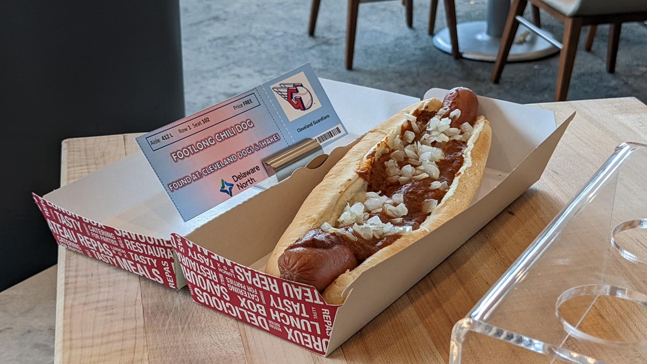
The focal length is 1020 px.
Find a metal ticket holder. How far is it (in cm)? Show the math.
Pixel: (291, 161)
Edge pixels: (255, 185), (320, 144)
Apparent size = √((320 - 255)² + (185 - 144)²) = 77 px
Real size ≈ 5.8 cm
Depth = focal length × real size / apparent size = 1020 × 5.8 / 77 = 76.8 cm
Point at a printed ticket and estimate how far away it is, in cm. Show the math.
Pixel: (237, 139)
Edge pixels: (160, 180), (327, 97)
Apparent size = √((327 - 160)² + (180 - 97)²) = 186 px
Real size ≈ 13.6 cm
Depth = focal length × real size / apparent size = 1020 × 13.6 / 186 = 74.6 cm
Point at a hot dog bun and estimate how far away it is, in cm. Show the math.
Pixel: (354, 184)
Edge pixels: (265, 270), (490, 132)
Apparent size = √((490 - 265)² + (270 - 132)²) = 264 px
Real size ≈ 19.2 cm
Depth = focal length × real size / apparent size = 1020 × 19.2 / 264 = 74.2 cm
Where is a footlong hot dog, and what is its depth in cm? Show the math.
Pixel: (386, 192)
Edge pixels: (285, 277), (477, 111)
Apparent size = √((477 - 285)² + (277 - 111)²) = 254 px
Real size ≈ 18.7 cm
Depth = focal length × real size / apparent size = 1020 × 18.7 / 254 = 75.1 cm
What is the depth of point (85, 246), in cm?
69.7
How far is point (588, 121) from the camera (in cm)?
87.8
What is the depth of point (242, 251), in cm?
69.6
